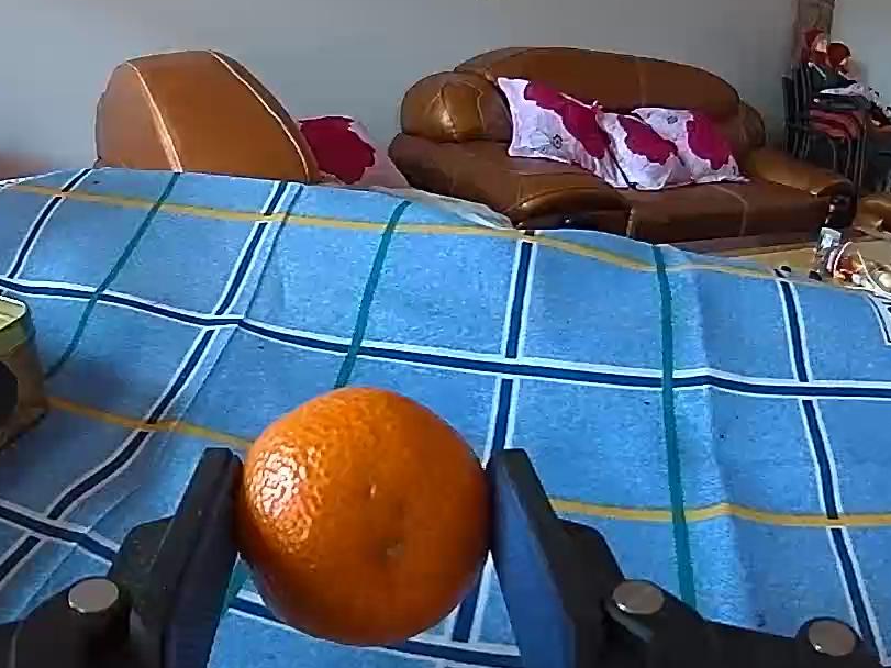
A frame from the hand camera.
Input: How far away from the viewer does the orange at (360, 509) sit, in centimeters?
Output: I'd estimate 10 cm.
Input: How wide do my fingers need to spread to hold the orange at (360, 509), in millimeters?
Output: Just about 41 mm.
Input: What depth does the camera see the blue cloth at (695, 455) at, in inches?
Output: Its depth is about 11 in.
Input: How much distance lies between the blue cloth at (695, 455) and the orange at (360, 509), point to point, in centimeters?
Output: Around 23 cm, point to point.
